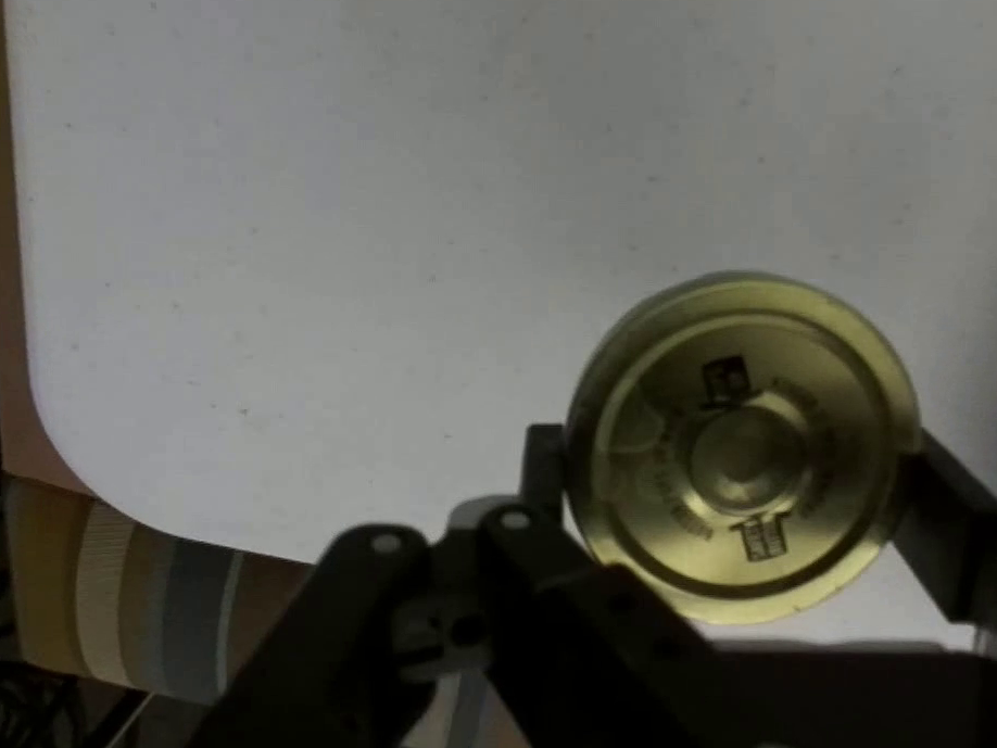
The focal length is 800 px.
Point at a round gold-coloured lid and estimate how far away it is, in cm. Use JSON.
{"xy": [744, 421], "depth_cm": 14.3}
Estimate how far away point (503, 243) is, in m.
0.202
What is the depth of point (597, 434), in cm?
14.3
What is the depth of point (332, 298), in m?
0.209
